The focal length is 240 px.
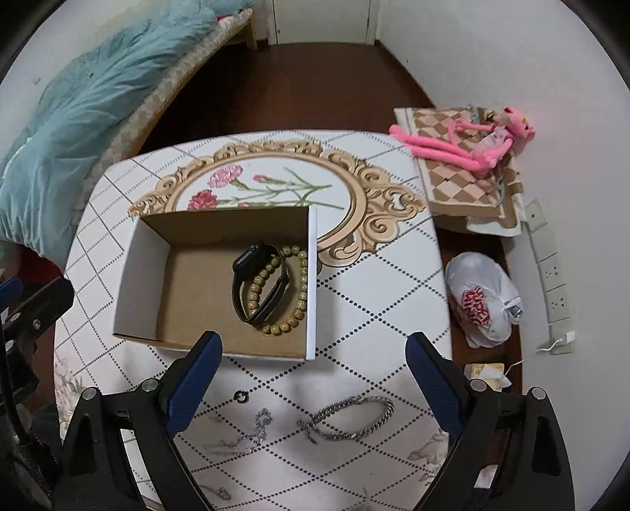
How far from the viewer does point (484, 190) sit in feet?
1.822

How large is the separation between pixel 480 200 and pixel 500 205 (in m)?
0.096

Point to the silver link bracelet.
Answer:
(348,419)

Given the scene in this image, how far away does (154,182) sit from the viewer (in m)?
0.294

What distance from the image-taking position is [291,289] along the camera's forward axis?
9.21 inches

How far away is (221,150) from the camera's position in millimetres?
309

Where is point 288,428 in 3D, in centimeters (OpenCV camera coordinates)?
(-2.3, 15.0, 19.0)

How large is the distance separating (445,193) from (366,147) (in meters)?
0.373

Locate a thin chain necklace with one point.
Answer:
(262,434)

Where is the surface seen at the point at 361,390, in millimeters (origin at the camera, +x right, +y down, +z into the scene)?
(45, 115, 203)

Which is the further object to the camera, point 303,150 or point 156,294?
point 303,150

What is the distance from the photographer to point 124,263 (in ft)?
0.566

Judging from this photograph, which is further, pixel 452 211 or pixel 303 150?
pixel 452 211

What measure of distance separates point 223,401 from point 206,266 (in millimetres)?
142

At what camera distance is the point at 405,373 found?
20.7 cm

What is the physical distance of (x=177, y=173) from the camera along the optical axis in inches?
11.70

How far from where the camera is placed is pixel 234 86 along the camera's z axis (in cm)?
113.0

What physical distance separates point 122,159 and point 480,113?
107.8 centimetres

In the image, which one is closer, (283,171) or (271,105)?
(283,171)
